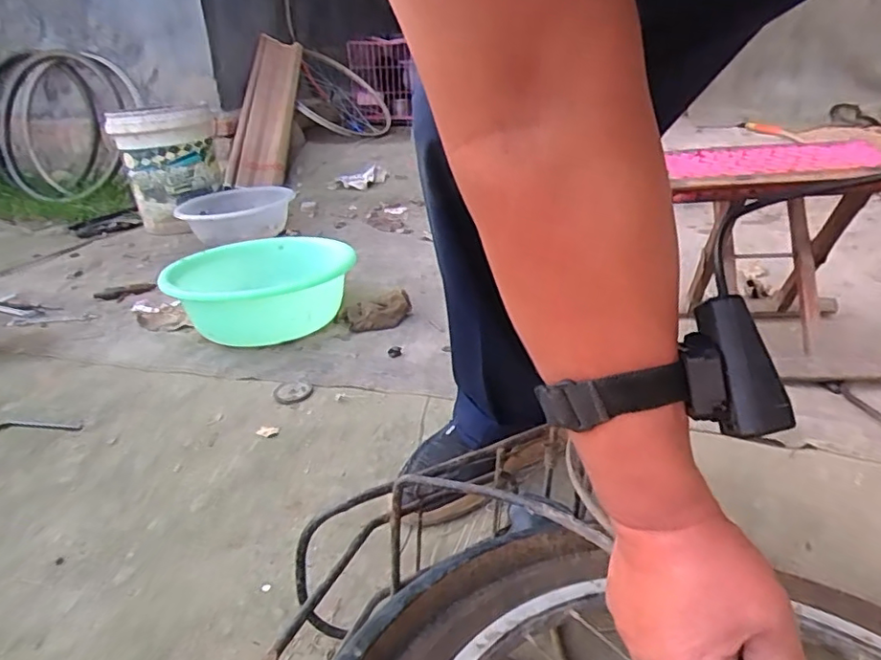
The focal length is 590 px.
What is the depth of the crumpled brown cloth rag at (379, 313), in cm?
113.2
